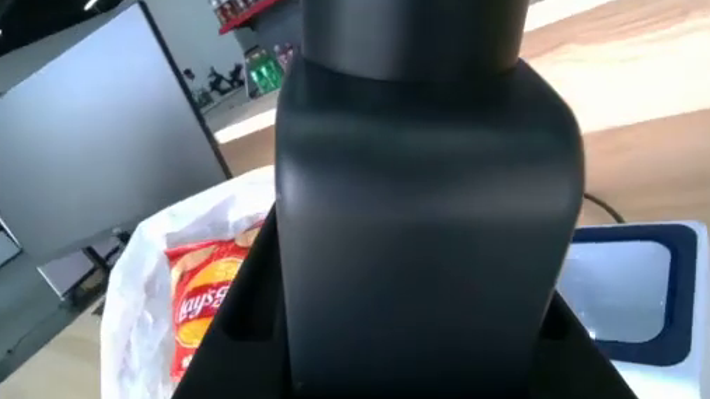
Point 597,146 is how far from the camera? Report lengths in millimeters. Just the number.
536

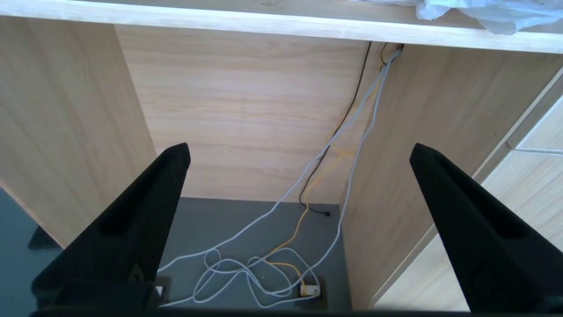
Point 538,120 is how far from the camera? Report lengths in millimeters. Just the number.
360

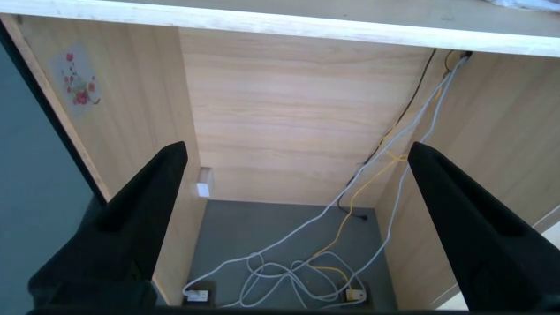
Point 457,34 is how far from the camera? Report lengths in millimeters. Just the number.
264

